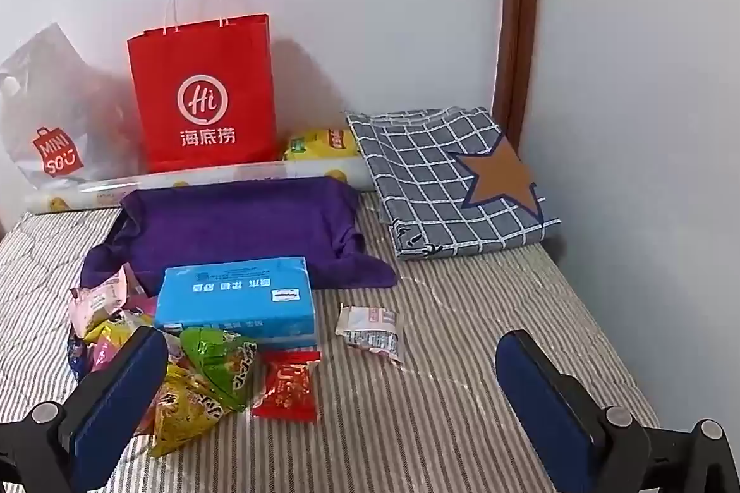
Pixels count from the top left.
If the photo were a map with north at the top, would the red packet at <287, 387> be south of the star?
Answer:
yes
If you number the objects in this photo along a horizontal line so that the small white packet at <369, 327> gets a larger number than the green packet at <220, 362>, do you start counting from the right or left?
Answer:
left
A vertical partition drawn in the image halfway between the red packet at <287, 387> and the star splits the picture in two. Which part holds the star: right or left?
Answer:
right
In a left-right flipped copy of this picture, which side would the star be on relative to the small white packet at <369, 327>, right or left?
Answer:
left
Switching sharp focus from the star to the green packet at <220, 362>, should the focus distance move nearer or farther?
Answer:
nearer
Reading the photo row by row from the bottom, which of the star or the red packet at <287, 387> would you reach first?
Answer:
the red packet
